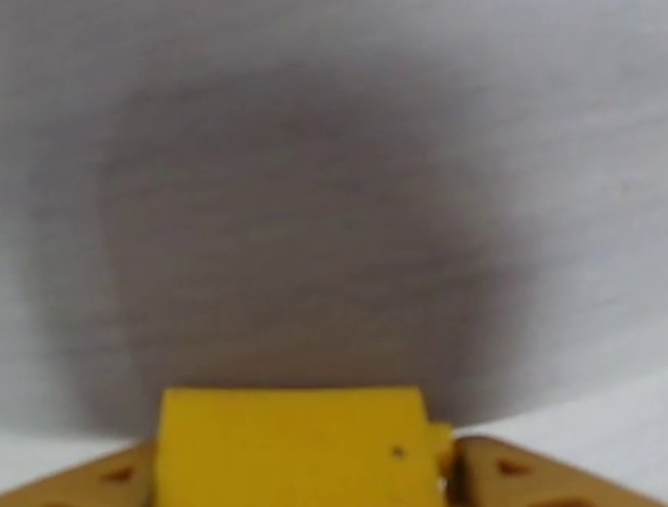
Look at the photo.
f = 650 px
Operator: I'm trying to figure out if the surface at [190, 77] or the surface at [304, 316] is closer to the camera. Which?
Robot: surface at [190, 77]
Operator: Find the distance between the surface at [80, 355] and the camera. In m, please. Just the number.
Robot: 0.09
Operator: What distance is there between the surface at [190, 77] and the surface at [224, 268]? In m, please. Just the number.
Robot: 0.03
Operator: Which is further into the scene, the surface at [327, 6] or the surface at [418, 287]?
Robot: surface at [418, 287]
Operator: How far back from the lens is the surface at [65, 177]? In m, please. Just the number.
Robot: 0.07
